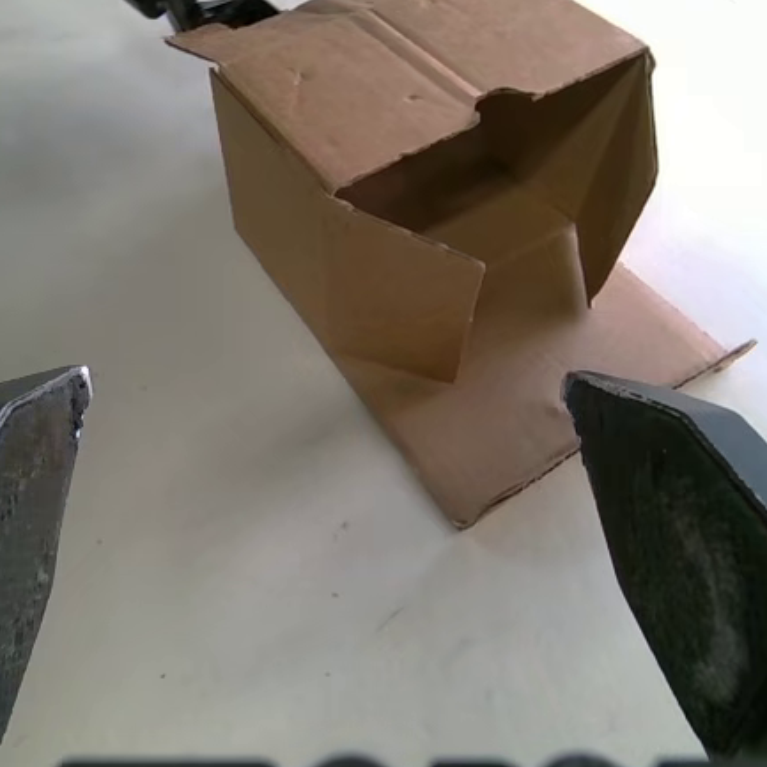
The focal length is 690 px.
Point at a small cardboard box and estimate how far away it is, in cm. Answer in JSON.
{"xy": [436, 130], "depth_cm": 18.2}
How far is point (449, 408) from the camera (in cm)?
21.3
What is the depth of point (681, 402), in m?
0.079
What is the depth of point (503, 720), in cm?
16.3
